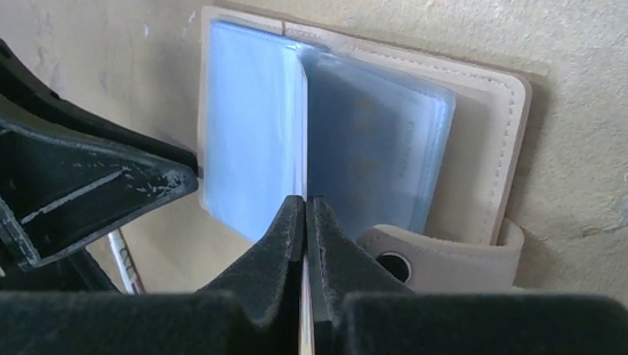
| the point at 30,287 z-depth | 0.446 m |
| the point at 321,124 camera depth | 0.176 m |
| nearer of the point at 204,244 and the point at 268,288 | The point at 268,288 |
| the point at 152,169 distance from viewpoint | 0.237 m |
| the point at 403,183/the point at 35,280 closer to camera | The point at 403,183 |
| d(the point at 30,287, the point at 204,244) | 0.258 m |
